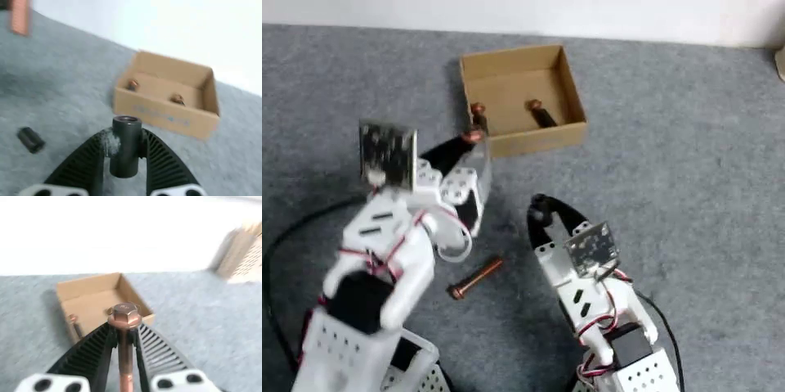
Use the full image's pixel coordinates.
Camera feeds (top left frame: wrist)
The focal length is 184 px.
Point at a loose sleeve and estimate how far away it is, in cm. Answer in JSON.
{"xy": [31, 139], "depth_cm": 21.7}
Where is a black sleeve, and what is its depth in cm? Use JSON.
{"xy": [125, 159], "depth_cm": 11.7}
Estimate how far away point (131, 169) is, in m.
0.119
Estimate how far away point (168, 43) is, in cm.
44.9
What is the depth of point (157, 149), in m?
0.107
